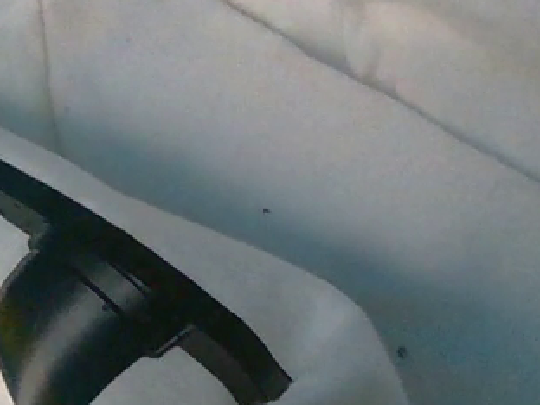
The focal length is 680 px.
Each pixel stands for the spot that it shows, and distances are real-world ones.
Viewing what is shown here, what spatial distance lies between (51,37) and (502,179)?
134mm

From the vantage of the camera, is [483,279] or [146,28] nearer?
[483,279]

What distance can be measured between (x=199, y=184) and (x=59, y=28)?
0.203 ft

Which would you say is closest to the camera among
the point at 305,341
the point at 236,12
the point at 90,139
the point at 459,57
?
the point at 305,341

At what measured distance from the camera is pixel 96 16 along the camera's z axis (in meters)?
0.19

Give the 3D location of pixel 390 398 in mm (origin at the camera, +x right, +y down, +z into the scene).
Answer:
(20, 33, 111)

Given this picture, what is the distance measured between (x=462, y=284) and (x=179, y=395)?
0.07 m

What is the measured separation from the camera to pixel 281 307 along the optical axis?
119 mm

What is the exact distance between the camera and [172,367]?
116 millimetres

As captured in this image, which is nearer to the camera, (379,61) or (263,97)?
(379,61)

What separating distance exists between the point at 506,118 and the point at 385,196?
32 mm

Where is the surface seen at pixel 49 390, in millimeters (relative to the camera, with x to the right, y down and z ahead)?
(-41, 35, 122)

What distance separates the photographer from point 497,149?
134mm

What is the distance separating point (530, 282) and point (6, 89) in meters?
0.15

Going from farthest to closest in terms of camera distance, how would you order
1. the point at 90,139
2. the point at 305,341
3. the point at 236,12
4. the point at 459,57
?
the point at 90,139
the point at 236,12
the point at 459,57
the point at 305,341

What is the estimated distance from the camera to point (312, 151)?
0.527 feet

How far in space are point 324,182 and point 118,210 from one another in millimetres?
50

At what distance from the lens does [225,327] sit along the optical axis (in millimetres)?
116

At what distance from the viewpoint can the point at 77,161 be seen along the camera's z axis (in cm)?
20.1

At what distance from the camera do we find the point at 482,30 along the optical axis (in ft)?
0.43

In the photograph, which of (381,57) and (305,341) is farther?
(381,57)

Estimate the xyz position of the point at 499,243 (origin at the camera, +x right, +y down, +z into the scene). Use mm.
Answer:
(47, 8, 138)

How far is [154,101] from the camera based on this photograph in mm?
187
